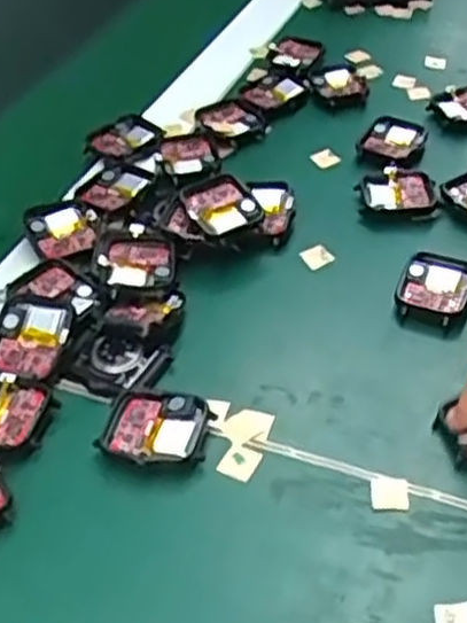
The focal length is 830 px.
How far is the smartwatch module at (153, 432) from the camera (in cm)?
37.2
